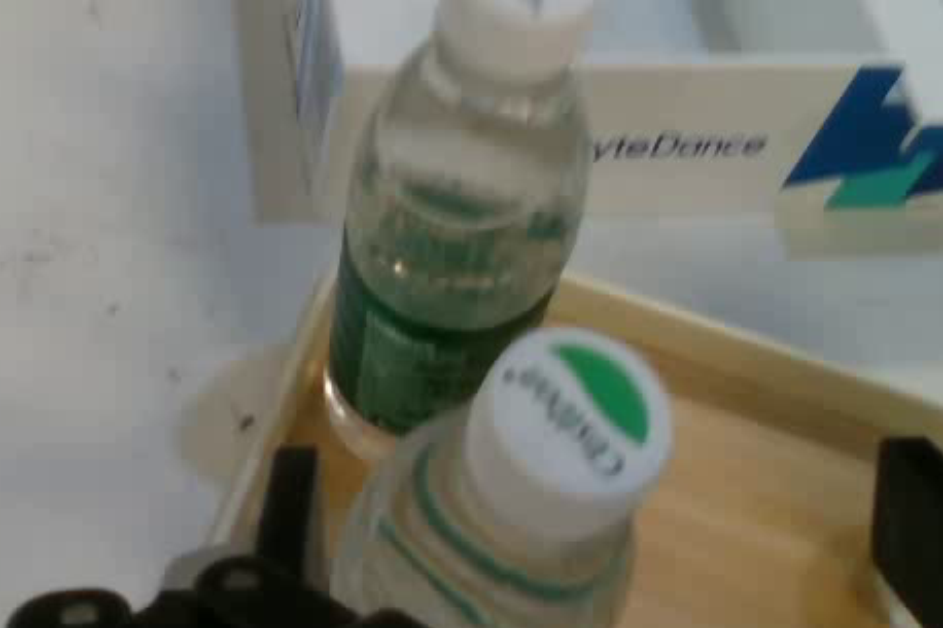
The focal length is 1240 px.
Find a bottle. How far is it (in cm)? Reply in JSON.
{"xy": [474, 157], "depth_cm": 27.7}
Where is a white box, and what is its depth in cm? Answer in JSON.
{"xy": [744, 81], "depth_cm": 42.2}
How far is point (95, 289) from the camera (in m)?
0.428
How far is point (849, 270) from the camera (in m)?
0.477
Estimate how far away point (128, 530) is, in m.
0.379
